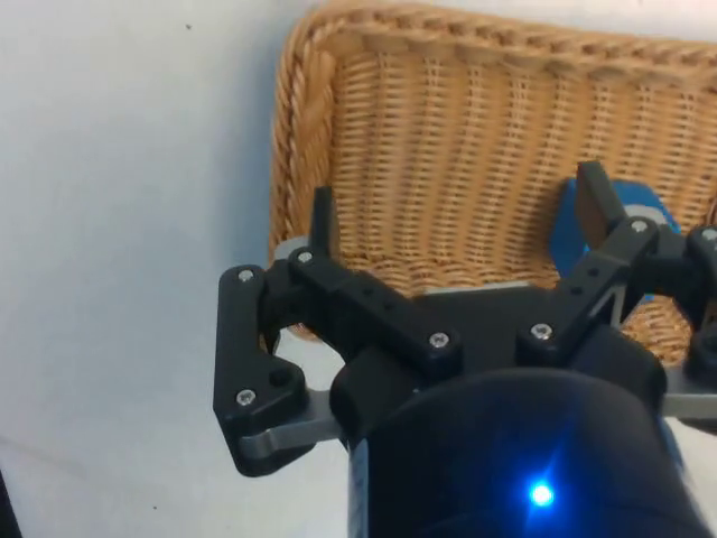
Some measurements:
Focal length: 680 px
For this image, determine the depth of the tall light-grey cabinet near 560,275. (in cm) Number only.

Not in view

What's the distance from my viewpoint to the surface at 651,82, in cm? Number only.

37.3

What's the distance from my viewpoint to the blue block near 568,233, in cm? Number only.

40.1

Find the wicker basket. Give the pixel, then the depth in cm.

448,145, 39.3 centimetres

